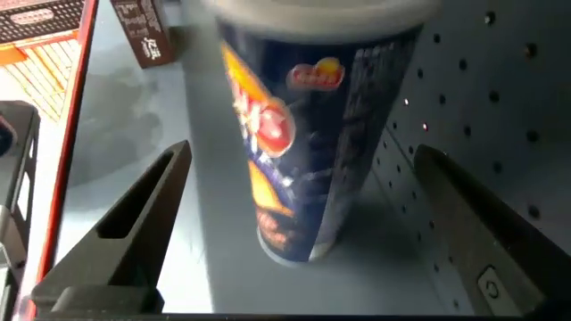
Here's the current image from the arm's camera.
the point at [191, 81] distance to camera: 37 cm
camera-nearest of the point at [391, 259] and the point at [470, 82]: The point at [470, 82]
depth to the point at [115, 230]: 8 cm
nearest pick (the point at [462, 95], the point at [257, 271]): The point at [462, 95]
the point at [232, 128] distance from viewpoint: 32 cm
